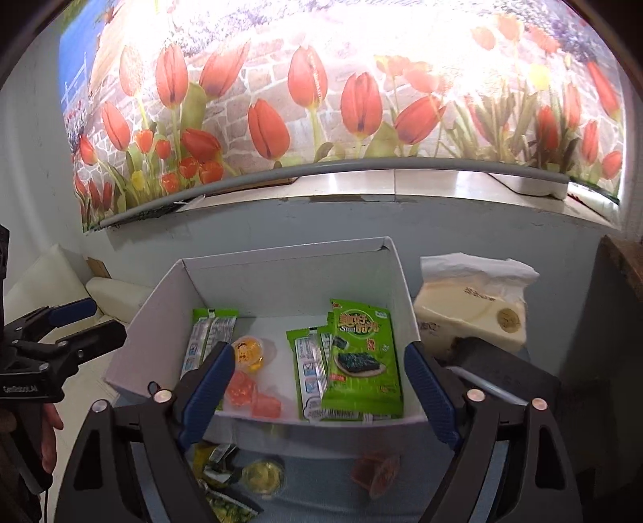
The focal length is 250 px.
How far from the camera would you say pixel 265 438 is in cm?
15.1

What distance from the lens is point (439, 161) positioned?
30.5cm

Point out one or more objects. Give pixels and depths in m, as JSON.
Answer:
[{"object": "seaweed snack", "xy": [364, 362], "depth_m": 0.231}, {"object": "reddish cup", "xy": [378, 471], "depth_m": 0.158}]

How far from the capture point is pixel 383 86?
253mm

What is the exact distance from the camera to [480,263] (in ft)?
0.632

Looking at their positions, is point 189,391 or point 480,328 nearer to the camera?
point 189,391

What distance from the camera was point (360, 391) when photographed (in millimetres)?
208

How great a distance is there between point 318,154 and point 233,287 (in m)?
0.231

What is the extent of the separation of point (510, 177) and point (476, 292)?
0.987 feet

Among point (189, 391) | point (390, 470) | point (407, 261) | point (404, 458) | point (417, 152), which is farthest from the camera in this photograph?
point (407, 261)

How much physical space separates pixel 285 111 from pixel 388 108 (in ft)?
0.487

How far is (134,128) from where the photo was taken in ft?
1.089

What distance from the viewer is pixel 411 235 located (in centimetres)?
38.2

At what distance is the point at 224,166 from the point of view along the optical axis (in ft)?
1.218

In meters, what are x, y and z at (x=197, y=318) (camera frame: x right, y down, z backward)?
(-0.179, 0.061, -0.337)

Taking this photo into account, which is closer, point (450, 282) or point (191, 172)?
point (450, 282)

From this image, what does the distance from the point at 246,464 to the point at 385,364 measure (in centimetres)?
18.1

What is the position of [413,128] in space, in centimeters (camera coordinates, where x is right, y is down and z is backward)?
(13.6, -21.1, -28.5)
